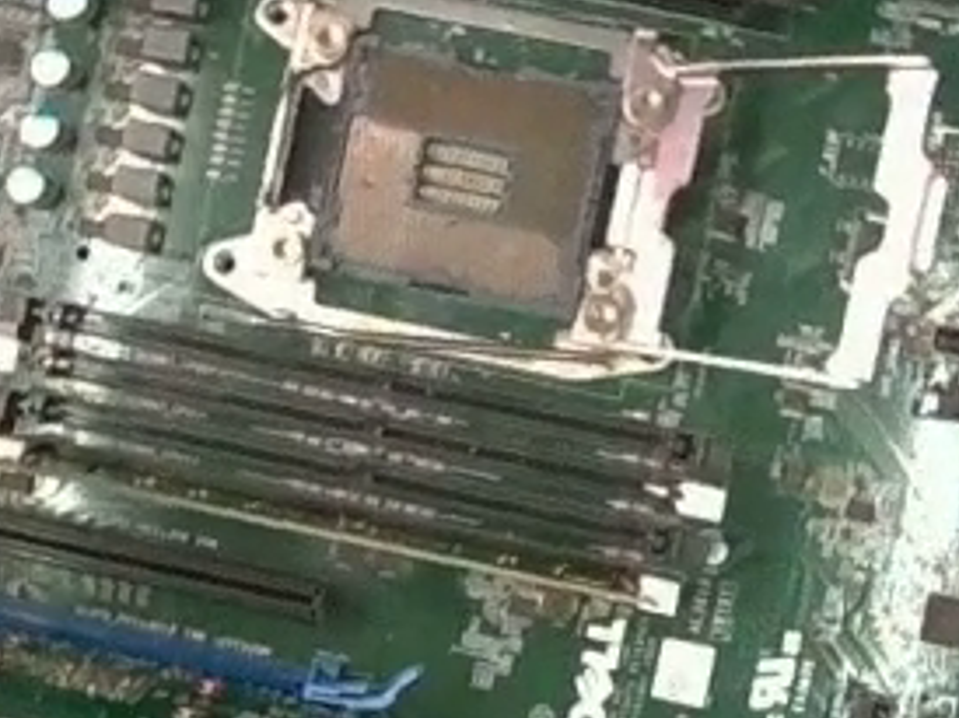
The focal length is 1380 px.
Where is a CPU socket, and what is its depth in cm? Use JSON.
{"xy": [446, 190], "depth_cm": 29.9}
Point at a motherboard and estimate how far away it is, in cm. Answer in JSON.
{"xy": [817, 576], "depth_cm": 29.5}
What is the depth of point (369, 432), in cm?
29.6
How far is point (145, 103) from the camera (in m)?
0.298
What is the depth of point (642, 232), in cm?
28.8
